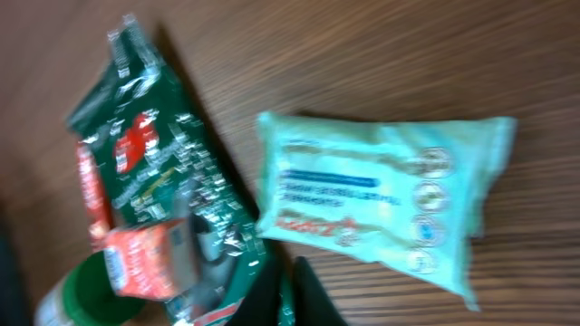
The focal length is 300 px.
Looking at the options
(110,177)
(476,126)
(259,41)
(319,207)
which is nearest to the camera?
(476,126)

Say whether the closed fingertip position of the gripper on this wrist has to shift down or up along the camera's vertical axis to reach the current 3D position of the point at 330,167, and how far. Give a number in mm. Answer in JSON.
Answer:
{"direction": "up", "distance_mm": 32}

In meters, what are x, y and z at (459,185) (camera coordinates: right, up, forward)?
(0.076, -0.010, 0.130)

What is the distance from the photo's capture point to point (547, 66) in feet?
0.419

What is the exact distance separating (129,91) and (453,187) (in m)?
0.249

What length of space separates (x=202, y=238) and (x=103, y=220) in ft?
0.471

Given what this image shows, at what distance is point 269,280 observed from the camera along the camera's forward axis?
7.4 cm

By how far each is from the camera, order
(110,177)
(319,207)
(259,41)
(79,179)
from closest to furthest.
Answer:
1. (319,207)
2. (259,41)
3. (110,177)
4. (79,179)

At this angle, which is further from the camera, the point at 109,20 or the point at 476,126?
the point at 109,20

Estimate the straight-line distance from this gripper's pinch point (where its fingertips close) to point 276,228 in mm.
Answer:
83

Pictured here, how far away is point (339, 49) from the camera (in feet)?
0.564

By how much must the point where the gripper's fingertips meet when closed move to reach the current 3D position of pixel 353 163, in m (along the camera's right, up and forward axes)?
(0.033, 0.034, 0.052)

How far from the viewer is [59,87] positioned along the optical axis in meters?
0.332

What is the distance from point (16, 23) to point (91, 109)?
0.217m

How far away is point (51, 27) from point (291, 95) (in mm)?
320

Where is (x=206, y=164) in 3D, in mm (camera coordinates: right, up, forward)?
(-59, -2, 216)

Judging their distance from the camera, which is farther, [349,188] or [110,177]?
[110,177]

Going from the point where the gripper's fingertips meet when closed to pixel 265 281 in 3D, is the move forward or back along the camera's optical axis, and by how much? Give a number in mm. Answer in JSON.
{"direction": "back", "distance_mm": 21}

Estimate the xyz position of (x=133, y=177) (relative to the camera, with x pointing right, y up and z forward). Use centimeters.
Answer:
(-13.3, -1.4, 25.4)

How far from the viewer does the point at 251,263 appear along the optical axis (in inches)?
8.14

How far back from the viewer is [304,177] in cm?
16.2

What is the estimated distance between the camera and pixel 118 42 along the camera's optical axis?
0.814ft

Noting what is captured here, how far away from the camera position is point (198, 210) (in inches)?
8.71

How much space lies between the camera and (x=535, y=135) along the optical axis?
13.2cm

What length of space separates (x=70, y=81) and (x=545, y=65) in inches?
15.88

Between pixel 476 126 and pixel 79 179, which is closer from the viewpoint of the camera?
pixel 476 126

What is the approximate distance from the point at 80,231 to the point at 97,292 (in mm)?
136
